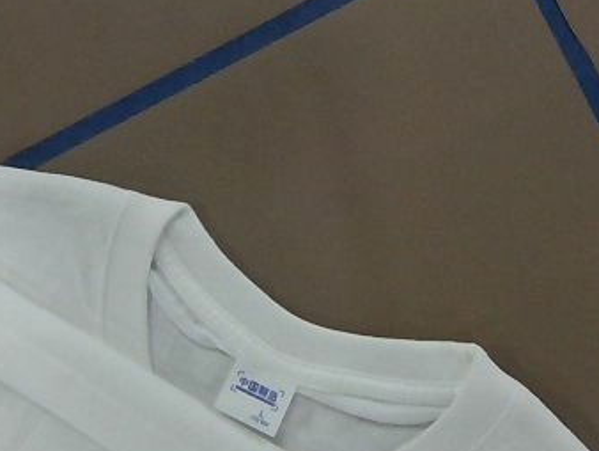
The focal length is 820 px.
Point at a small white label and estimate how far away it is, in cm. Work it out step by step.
Position in the image: (256, 398)
Edges: (226, 382), (285, 411)
Span in pixels = √((285 − 226)² + (411 − 382)²) = 66 px
True span ≈ 2.9 cm
Depth = focal length × true span ÷ span in pixels = 820 × 2.9 ÷ 66 = 36.0 cm
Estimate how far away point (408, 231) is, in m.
0.365
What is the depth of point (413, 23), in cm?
36.5
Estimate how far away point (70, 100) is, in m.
0.375
